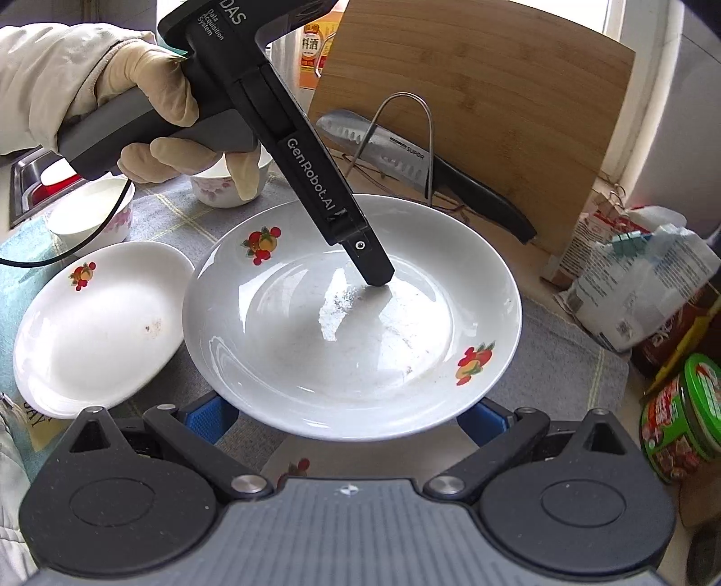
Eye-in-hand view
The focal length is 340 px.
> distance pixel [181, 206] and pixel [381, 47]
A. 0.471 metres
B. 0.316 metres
B. 0.316 metres
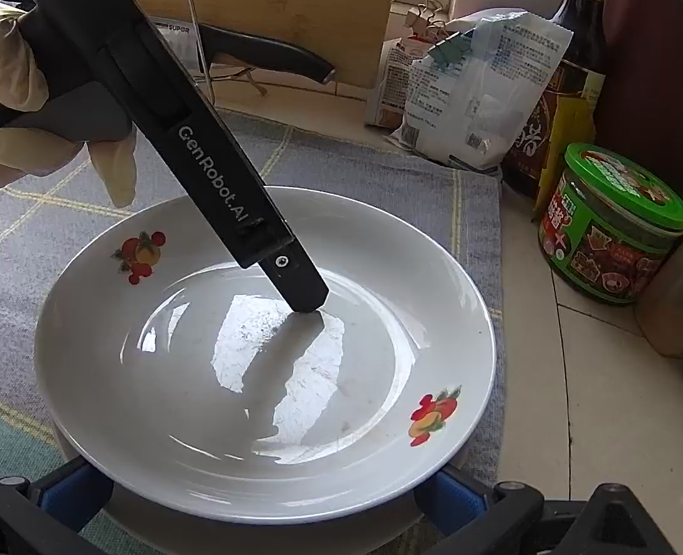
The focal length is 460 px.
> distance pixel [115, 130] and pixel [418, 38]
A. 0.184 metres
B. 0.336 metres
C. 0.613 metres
B. 0.336 metres
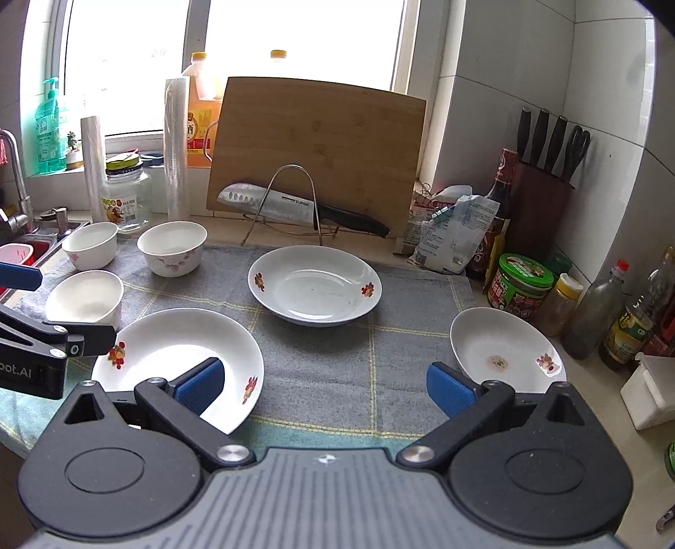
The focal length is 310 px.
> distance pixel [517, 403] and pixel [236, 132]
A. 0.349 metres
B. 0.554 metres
B. 0.554 metres
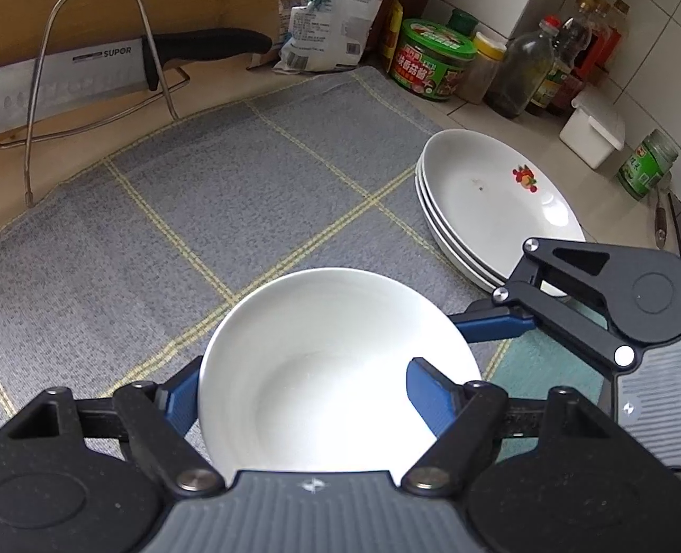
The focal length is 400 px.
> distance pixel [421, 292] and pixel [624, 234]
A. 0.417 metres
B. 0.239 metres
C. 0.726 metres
A. 0.417 metres
